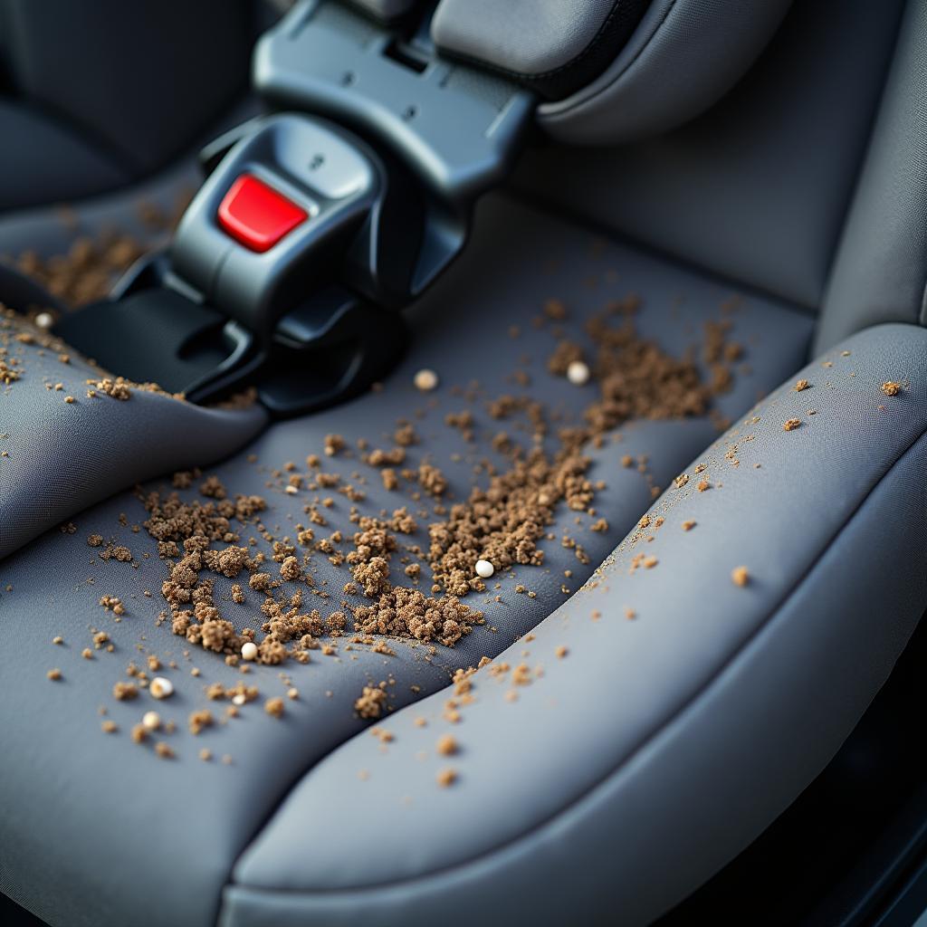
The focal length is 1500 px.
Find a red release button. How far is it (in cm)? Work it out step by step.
Location: (258, 214)
Opposite edges: (222, 201), (296, 226)
Size in the image = √((296 - 222)² + (226 - 201)²) = 78 px
Physical size ≈ 2.4 cm
Depth = focal length × physical size / size in the image = 1500 × 2.4 / 78 = 46.2 cm
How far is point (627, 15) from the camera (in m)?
0.425
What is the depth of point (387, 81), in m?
0.475
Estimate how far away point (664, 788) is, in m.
0.336
